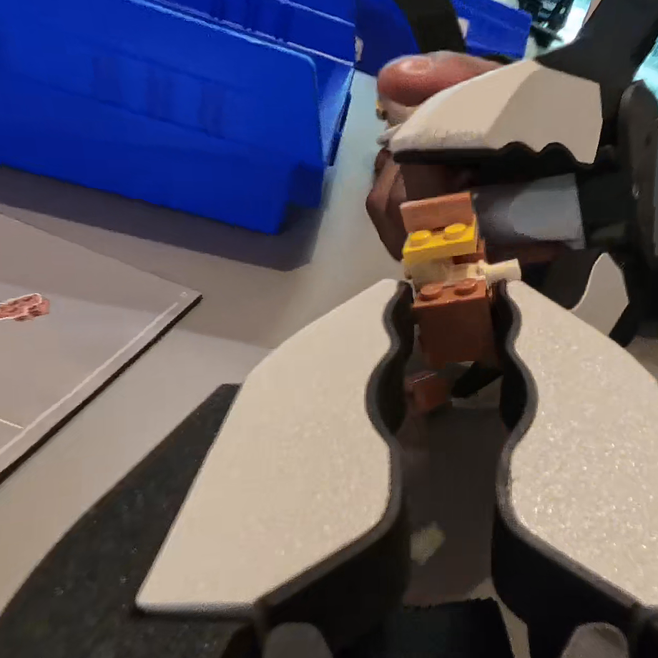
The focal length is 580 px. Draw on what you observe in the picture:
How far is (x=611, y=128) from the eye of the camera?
7.29 inches

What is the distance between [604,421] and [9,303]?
239mm

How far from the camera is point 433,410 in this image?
0.831 ft

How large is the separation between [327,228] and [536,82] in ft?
0.71

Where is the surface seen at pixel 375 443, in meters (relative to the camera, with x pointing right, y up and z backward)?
(0.008, -0.016, -0.083)

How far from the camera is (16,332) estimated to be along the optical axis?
24.5cm

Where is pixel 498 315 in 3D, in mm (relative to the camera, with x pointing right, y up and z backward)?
(36, 3, -116)

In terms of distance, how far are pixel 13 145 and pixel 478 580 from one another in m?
0.29

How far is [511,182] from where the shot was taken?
199mm

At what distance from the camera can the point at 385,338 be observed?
105 mm

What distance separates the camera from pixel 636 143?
0.608 ft

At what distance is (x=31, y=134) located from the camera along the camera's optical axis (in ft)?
1.04

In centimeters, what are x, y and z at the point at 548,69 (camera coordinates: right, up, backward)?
(6.3, 7.3, -15.2)

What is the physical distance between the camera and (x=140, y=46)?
272mm

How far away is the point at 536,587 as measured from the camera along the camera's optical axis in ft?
0.21
